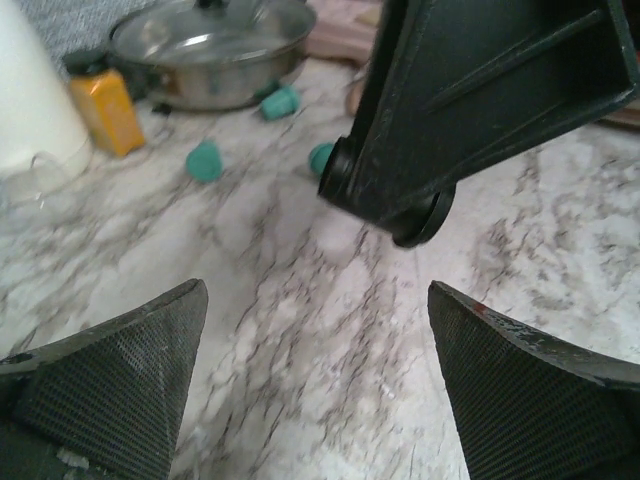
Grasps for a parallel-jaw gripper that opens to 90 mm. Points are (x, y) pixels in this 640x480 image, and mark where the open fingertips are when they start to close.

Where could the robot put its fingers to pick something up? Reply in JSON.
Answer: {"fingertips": [[187, 187], [228, 152]]}

